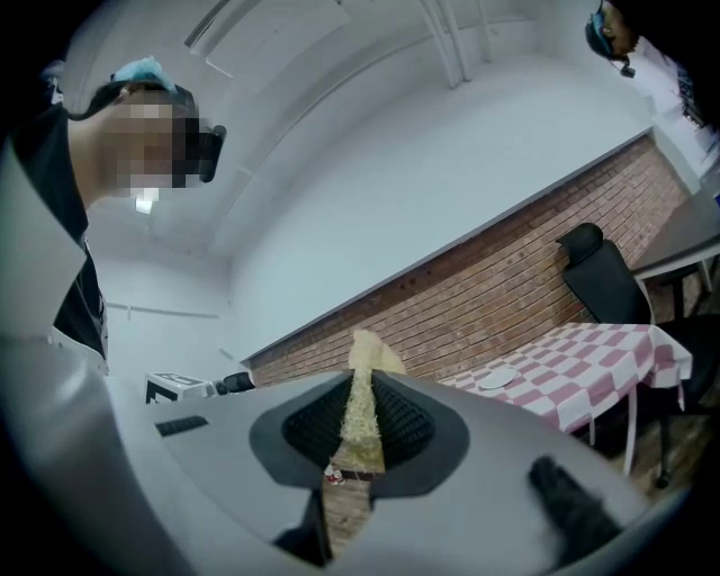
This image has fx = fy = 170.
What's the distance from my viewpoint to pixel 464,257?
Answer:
~0.93 metres
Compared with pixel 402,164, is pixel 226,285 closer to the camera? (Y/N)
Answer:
N
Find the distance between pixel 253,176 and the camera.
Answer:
~1.57 metres
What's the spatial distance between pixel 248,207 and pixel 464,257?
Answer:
~2.58 metres
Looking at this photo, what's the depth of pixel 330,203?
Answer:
~1.41 metres
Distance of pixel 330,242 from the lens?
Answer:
~1.32 metres
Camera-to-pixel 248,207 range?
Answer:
~1.90 metres
